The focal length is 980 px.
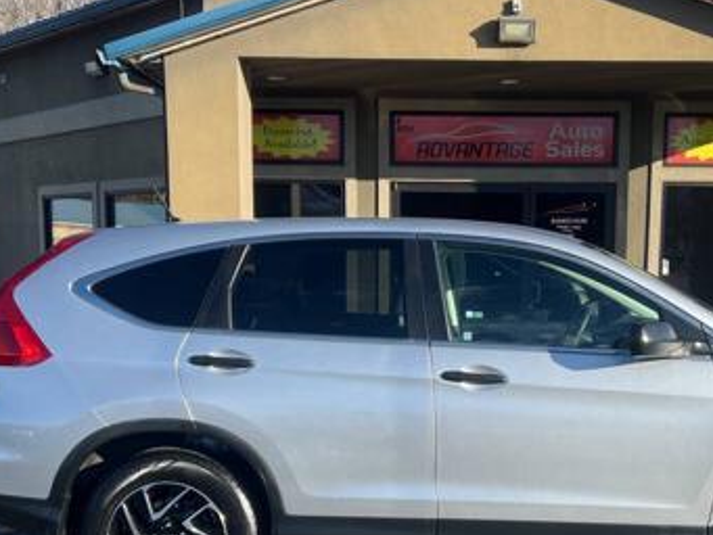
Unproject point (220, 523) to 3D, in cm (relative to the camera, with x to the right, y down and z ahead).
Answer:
(-59, 111, 425)

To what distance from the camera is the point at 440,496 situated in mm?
4097

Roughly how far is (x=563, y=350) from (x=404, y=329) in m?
0.69

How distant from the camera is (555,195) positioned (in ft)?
39.6

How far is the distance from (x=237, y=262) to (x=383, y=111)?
7.90 m

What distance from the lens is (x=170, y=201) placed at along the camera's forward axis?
913 centimetres

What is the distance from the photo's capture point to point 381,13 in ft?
30.0

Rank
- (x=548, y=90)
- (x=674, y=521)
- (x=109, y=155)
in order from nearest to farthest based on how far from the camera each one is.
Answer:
(x=674, y=521) < (x=548, y=90) < (x=109, y=155)

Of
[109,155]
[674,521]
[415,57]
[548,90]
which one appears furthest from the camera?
[109,155]

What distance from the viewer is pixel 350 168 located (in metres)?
12.1

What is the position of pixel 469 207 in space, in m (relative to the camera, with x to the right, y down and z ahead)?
(1.40, -0.73, 12.14)

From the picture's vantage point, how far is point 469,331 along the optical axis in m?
4.21

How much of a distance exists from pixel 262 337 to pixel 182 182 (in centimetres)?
515

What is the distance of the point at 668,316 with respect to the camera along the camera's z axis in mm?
4117

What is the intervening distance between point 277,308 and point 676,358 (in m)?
1.74

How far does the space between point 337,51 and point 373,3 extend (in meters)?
0.54

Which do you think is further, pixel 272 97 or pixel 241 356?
pixel 272 97

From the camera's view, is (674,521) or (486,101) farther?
(486,101)

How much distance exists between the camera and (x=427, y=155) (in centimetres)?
1207

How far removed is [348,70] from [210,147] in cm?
171

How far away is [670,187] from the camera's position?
11887 mm

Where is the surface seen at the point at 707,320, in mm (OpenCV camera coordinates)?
(1511, 226, 4103)

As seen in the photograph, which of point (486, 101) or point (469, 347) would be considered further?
point (486, 101)
